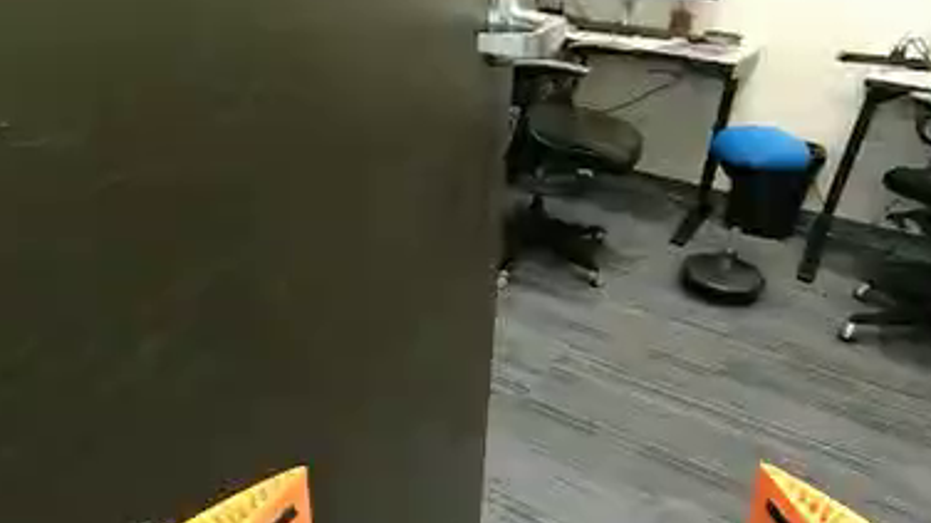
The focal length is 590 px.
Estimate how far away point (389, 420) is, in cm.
51.3
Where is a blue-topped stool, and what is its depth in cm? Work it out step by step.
Location: (771, 164)
Opposite edges: (706, 299), (777, 127)
Span in the image = √((777 − 706)² + (299 − 127)²) = 186 px
True span ≈ 62.0 cm
Distance = focal length × true span / span in the image = 590 × 62.0 / 186 = 196.7 cm
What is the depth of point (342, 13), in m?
0.310
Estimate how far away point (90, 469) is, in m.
0.218
